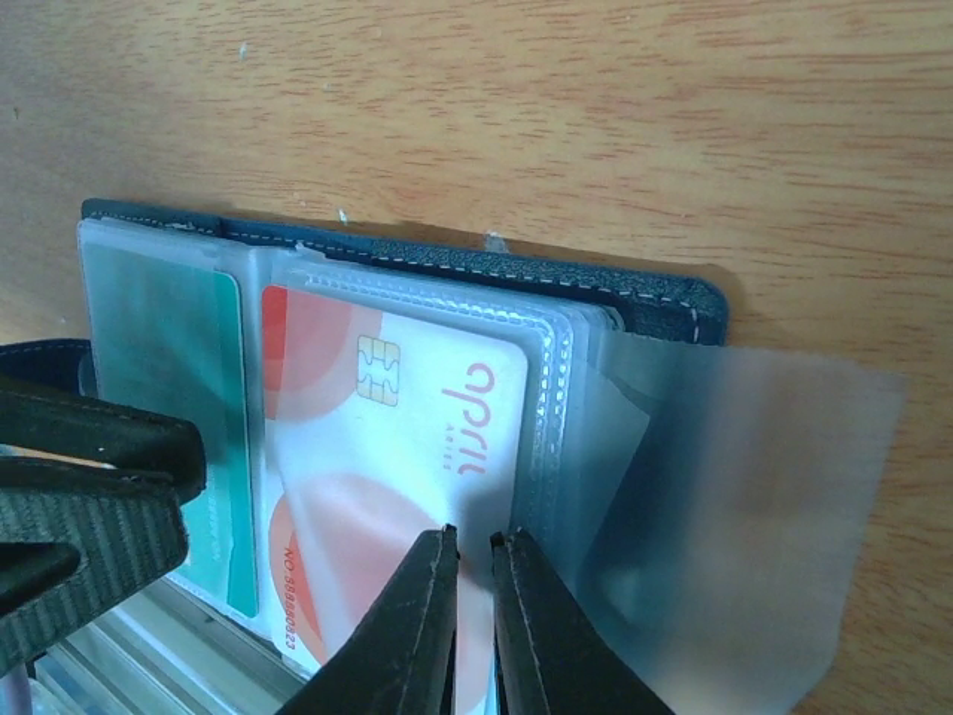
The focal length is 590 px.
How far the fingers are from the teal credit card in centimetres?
8.5
